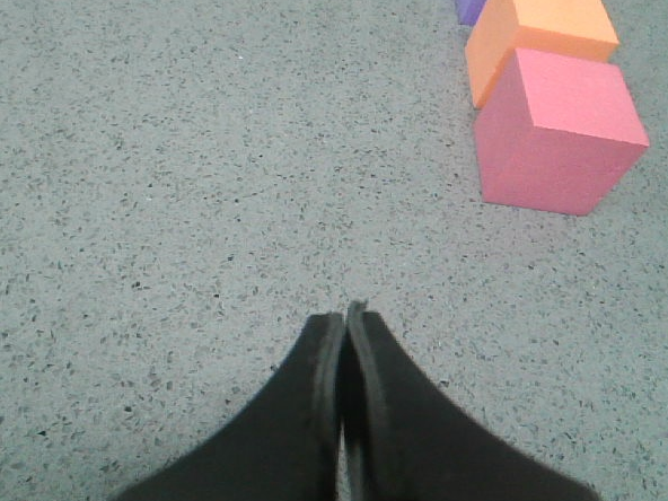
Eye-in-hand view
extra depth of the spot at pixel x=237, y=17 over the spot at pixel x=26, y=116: 7.1 centimeters
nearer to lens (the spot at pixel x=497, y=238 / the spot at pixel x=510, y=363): the spot at pixel x=510, y=363
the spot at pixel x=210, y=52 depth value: 32.4 centimeters
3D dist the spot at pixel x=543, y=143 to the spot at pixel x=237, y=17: 20.6 centimeters
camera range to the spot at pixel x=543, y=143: 26.1 centimeters
